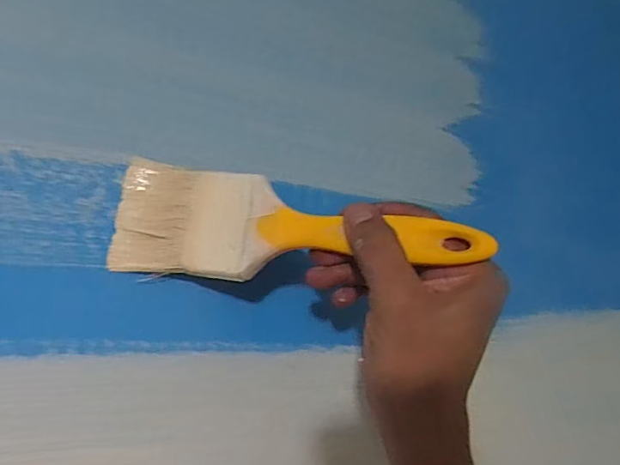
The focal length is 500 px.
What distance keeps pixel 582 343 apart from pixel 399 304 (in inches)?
27.05

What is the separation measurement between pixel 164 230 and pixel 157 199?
0.019 meters

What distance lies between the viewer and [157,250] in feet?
0.949

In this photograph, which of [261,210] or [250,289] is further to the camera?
[250,289]

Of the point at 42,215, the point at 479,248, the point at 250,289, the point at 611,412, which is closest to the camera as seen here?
the point at 479,248

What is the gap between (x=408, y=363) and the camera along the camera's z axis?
0.767 ft

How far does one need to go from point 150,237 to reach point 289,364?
128 mm

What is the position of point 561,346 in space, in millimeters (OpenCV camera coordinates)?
(413, 187, 818)

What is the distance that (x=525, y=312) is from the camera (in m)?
0.883

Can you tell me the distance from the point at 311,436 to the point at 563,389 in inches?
25.41

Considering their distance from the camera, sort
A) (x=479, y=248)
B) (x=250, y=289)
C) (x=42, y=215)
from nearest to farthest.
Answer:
(x=479, y=248) < (x=42, y=215) < (x=250, y=289)

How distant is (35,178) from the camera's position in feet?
0.896

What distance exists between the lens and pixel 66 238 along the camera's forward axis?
0.916 ft

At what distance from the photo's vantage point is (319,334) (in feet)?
1.135

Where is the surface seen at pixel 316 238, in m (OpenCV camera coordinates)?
(0.003, 0.003, 0.268)

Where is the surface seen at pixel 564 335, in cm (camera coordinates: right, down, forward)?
(41.0, 16.7, 80.2)

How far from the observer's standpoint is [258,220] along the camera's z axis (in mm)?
280

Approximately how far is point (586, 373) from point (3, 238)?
824 millimetres

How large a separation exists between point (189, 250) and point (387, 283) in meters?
0.120

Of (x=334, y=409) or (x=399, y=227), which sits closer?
(x=399, y=227)

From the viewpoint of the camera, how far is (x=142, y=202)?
293 millimetres

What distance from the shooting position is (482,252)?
0.816 feet

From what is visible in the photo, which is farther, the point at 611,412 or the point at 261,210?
the point at 611,412
